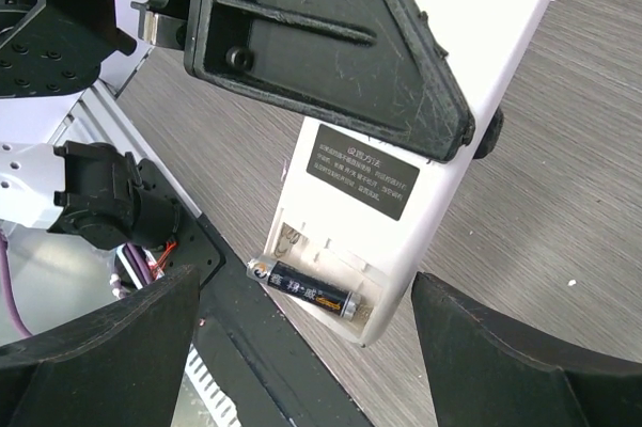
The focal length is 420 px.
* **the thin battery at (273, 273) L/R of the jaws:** left
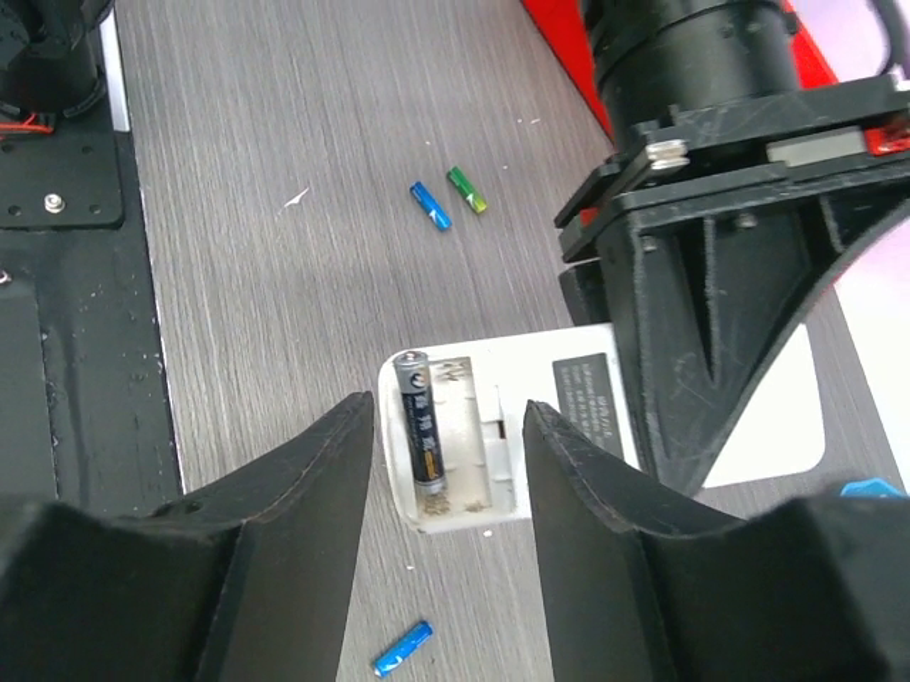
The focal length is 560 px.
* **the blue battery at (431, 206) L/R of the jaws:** left
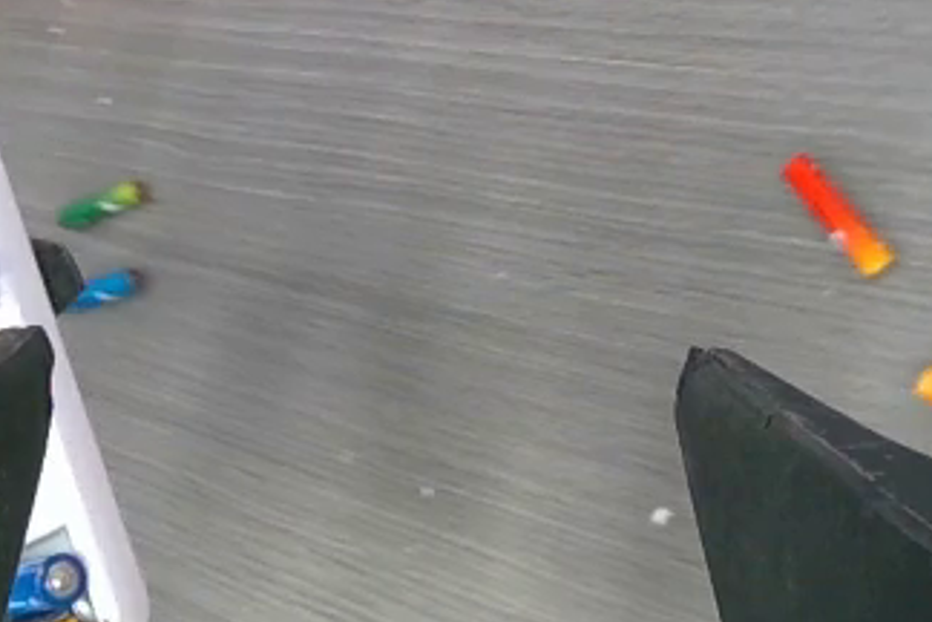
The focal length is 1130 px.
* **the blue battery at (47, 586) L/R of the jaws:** left
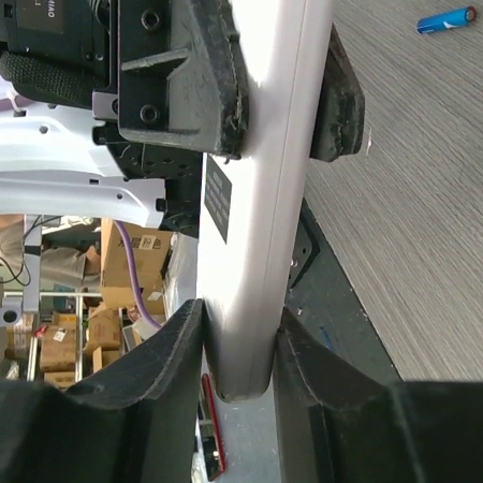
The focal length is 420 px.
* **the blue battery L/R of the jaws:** right
